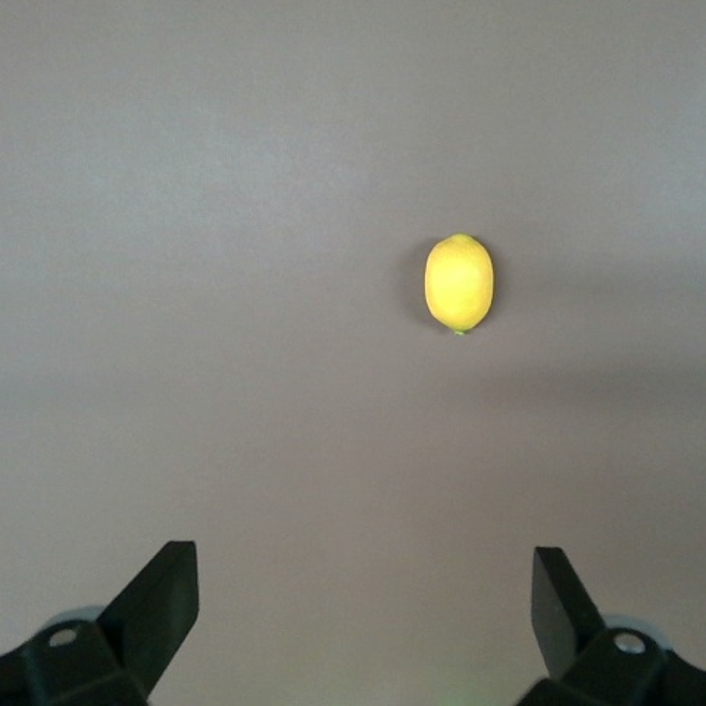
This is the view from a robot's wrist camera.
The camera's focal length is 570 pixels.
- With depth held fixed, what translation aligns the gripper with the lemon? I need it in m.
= right: 0.059 / up: 0.099
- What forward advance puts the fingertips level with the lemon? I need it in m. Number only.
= 0.346
